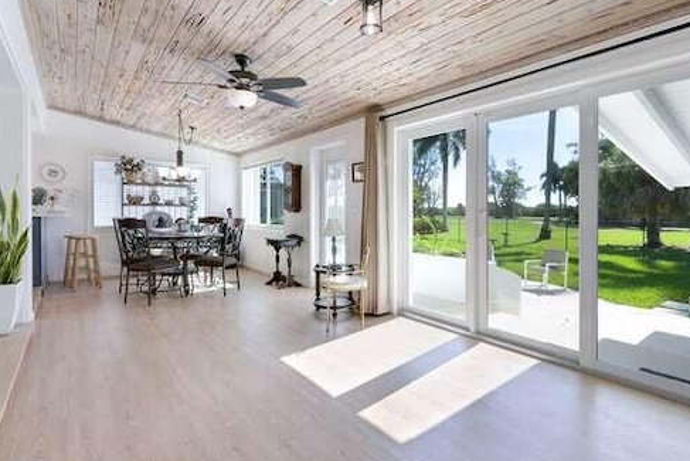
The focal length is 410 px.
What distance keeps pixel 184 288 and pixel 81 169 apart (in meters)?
3.24

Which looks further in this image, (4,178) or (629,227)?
(4,178)

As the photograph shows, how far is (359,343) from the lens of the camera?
3711 mm

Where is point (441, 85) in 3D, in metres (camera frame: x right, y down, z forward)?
(0.93, -1.40, 3.84)

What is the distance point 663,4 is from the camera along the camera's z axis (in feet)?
7.48

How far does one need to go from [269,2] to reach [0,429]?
9.84ft

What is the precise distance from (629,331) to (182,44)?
14.2ft

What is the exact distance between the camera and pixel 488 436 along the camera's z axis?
2197mm

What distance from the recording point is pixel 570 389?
107 inches

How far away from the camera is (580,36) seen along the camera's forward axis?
2.71 metres

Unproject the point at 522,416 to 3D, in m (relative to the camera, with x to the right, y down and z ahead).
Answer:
(1.04, 1.08, 2.39)

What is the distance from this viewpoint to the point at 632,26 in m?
2.47

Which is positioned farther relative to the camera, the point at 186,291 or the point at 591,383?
the point at 186,291

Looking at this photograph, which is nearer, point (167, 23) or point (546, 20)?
point (546, 20)

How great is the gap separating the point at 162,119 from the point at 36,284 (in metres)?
3.00

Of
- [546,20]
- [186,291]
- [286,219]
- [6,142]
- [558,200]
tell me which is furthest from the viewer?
[286,219]

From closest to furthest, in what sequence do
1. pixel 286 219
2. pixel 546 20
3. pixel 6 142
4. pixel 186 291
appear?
pixel 546 20 → pixel 6 142 → pixel 186 291 → pixel 286 219

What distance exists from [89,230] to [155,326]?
3.97 metres

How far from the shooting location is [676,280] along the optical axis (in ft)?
8.84

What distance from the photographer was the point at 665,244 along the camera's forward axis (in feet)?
8.87

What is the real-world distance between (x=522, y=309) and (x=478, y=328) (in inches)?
18.6

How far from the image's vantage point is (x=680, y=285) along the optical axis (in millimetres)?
2671

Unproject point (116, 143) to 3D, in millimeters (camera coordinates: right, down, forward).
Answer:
(-4062, -1555, 7369)
